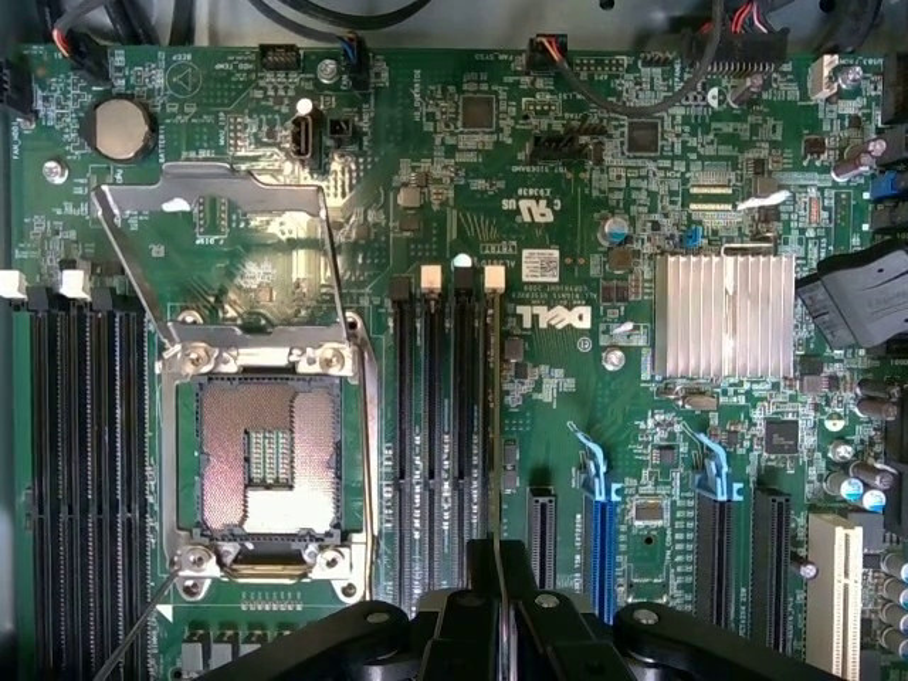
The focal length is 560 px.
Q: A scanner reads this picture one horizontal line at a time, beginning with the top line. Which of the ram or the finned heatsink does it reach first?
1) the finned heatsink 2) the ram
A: 1)
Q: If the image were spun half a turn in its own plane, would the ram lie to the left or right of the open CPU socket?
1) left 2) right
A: 1)
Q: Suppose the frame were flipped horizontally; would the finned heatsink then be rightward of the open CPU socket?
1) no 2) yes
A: 1)
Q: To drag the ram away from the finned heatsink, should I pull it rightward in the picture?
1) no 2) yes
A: 1)
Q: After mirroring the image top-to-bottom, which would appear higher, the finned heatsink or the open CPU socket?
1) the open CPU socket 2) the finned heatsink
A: 1)
